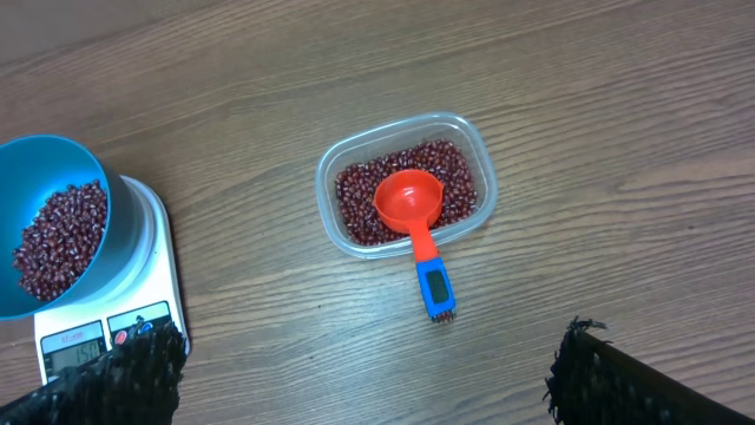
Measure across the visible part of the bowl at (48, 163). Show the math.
Real size ≈ 15.0 cm
Edges: (71, 141), (71, 302)
Apparent size = 302 - 141 = 161 px
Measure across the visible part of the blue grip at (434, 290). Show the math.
Real size ≈ 2.2 cm
Edges: (423, 293), (450, 286)
Apparent size = √((450 - 423)² + (293 - 286)²) = 28 px
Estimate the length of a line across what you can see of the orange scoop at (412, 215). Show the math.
Real size ≈ 5.8 cm
Edges: (379, 214), (438, 217)
Apparent size = √((438 - 379)² + (217 - 214)²) = 59 px
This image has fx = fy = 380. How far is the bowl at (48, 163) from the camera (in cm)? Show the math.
Distance = focal length × real size / apparent size = 380 × 15.0 / 161 = 35.4 cm
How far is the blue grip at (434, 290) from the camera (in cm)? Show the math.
Distance = focal length × real size / apparent size = 380 × 2.2 / 28 = 29.9 cm
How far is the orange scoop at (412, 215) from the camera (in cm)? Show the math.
Distance = focal length × real size / apparent size = 380 × 5.8 / 59 = 37.4 cm
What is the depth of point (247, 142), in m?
0.455
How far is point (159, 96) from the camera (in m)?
0.484
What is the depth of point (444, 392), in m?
0.367
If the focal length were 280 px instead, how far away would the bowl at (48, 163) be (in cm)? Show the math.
Distance = focal length × real size / apparent size = 280 × 15.0 / 161 = 26.1 cm
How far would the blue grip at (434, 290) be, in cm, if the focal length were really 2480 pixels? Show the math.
Distance = focal length × real size / apparent size = 2480 × 2.2 / 28 = 194.9 cm
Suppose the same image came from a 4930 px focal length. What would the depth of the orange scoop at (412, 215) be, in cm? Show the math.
Distance = focal length × real size / apparent size = 4930 × 5.8 / 59 = 484.6 cm
